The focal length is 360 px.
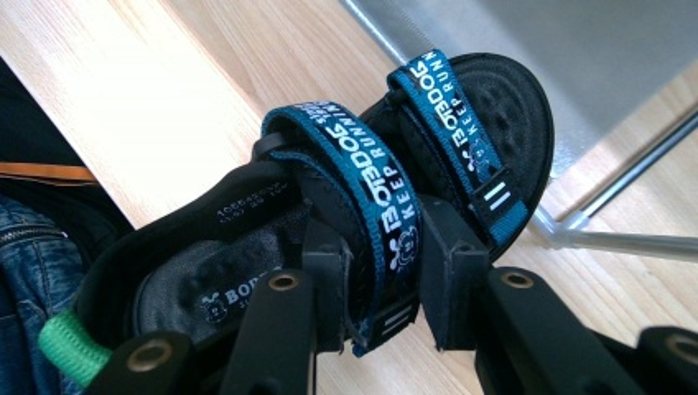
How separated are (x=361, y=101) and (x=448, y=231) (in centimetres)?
18.2

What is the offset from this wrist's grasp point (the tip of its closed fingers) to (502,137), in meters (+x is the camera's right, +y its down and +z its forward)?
(0.041, -0.026, 0.003)

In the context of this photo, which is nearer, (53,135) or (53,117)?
(53,117)

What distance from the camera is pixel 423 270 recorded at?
0.280ft

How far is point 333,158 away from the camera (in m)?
0.082

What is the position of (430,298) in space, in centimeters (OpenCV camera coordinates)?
(1.9, 2.3, 8.2)

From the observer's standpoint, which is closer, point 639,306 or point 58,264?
point 639,306

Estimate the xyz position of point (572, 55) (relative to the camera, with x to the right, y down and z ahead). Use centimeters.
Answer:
(15.3, -9.7, 24.2)

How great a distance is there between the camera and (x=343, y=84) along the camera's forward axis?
0.246 m

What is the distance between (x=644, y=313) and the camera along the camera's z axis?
233 mm

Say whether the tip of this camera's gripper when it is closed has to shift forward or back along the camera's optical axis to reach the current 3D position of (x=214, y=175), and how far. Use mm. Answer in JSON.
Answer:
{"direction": "forward", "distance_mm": 132}

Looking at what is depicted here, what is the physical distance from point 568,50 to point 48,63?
363 mm

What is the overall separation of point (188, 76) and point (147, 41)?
0.040 m

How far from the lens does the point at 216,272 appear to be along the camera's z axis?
4.03 inches

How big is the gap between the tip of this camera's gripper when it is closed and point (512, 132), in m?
0.053

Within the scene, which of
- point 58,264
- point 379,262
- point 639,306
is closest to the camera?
point 379,262

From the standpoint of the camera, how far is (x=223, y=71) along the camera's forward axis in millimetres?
249

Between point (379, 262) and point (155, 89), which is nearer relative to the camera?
point (379, 262)

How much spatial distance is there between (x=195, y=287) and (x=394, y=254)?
0.057 meters

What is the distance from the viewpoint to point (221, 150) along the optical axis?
0.805ft

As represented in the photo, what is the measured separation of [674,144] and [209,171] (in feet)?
1.023

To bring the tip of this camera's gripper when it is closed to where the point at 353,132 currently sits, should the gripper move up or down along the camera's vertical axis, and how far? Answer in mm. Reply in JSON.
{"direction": "up", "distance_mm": 22}

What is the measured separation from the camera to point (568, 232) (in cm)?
21.5

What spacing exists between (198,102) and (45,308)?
0.696ft

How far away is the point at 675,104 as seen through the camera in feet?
0.786

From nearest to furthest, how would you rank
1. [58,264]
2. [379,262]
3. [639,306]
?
1. [379,262]
2. [639,306]
3. [58,264]

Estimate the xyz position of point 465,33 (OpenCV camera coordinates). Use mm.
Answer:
(80, -112, 245)
